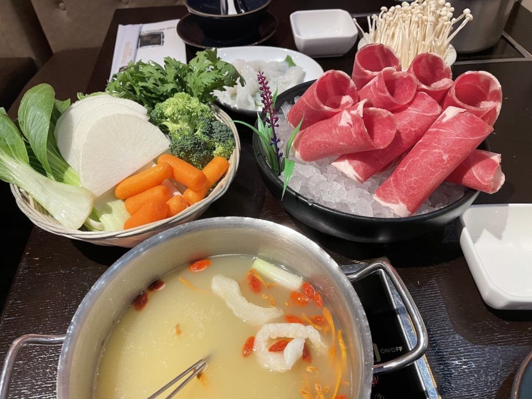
Depth comparison of the woven vegetable basket at pixel column 137, row 231 and the white oval plate at pixel column 267, row 56: the farther is the white oval plate.
Measured from the camera, the black bowl at pixel column 346, row 219 is 434 mm away.
